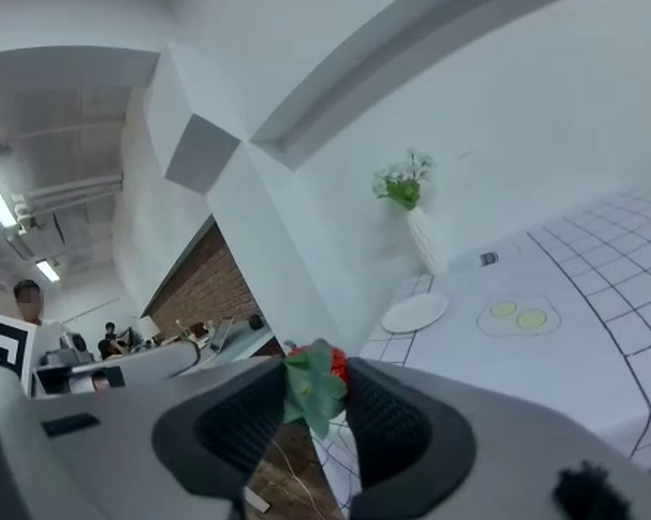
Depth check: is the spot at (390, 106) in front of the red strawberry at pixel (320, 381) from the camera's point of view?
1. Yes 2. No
2. No
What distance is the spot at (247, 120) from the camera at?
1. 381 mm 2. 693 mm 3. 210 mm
2. 693 mm
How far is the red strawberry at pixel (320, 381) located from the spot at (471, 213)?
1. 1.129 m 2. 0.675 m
2. 0.675 m
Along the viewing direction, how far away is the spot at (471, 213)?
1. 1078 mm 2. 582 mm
2. 582 mm
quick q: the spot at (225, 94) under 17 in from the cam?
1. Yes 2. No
2. No
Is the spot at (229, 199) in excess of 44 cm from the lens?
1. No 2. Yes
2. Yes
